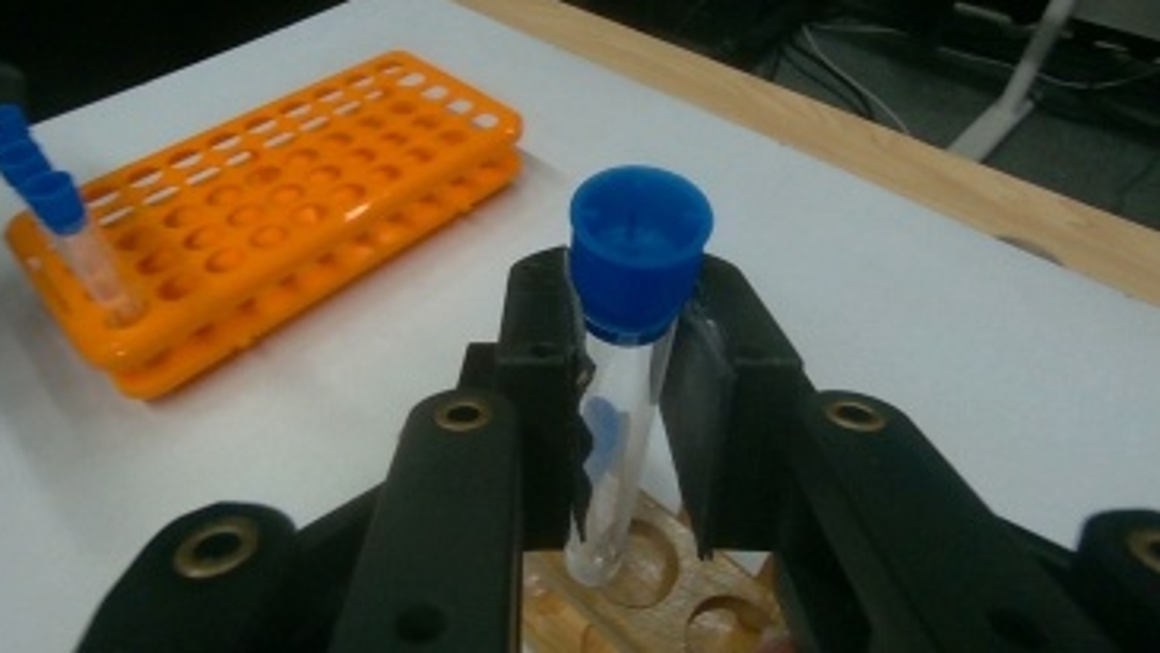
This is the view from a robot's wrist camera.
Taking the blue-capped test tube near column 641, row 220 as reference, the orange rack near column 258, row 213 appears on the left side in the photo.
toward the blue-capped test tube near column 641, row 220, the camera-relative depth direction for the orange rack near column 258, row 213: closer
